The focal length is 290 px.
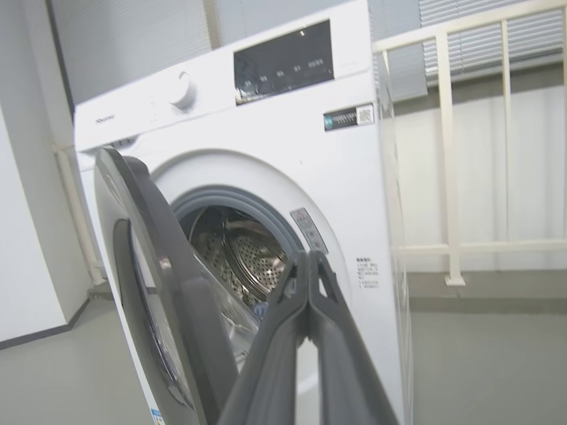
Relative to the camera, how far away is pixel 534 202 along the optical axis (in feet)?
3.151

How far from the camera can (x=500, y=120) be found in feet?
3.125

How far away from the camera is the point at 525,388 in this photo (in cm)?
67.7

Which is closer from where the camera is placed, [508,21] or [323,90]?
[323,90]

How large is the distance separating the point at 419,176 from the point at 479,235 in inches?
12.45

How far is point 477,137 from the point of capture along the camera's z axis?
989mm

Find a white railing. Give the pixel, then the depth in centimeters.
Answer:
(448, 177), 100.3 centimeters

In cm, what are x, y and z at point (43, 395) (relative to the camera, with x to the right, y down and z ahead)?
(-82.8, 63.3, 99.3)

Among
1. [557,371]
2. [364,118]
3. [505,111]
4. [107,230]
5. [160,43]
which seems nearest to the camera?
[364,118]

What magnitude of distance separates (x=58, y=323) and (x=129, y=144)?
1.522m

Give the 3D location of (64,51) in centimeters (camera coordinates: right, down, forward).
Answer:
(-123.8, -91.3, 163.4)

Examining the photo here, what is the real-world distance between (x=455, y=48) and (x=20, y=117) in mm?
2047

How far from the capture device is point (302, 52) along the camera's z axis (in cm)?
38.6

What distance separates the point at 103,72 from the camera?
5.154ft

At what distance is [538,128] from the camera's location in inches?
35.94

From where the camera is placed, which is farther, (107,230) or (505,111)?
(505,111)

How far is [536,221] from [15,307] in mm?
2359

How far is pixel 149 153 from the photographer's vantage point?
0.493m
